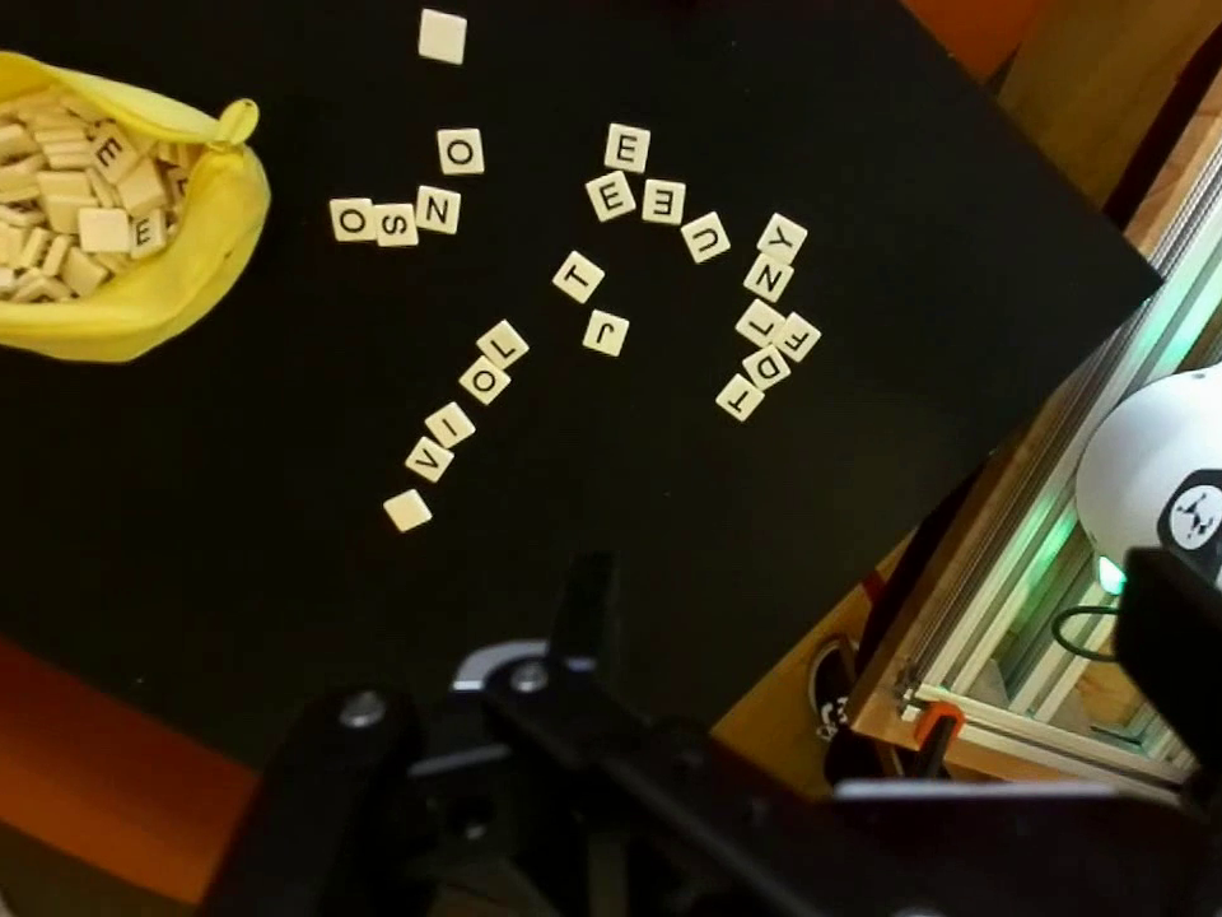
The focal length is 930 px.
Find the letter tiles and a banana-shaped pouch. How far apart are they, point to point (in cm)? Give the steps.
Letter tiles: pixel (577, 277), depth ≈ 44.7 cm
Banana-shaped pouch: pixel (222, 236), depth ≈ 40.7 cm
Offset in the image plane ≈ 14.9 cm
Depth offset = 44.7 − 40.7 = 4.0 cm
Straight-line distance = √(offset in the image plane² + depth offset²) = √(14.9² + 4.0²) = 15.4 cm
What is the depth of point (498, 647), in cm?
52.2
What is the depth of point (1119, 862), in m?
0.086
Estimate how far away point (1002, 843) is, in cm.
8.9
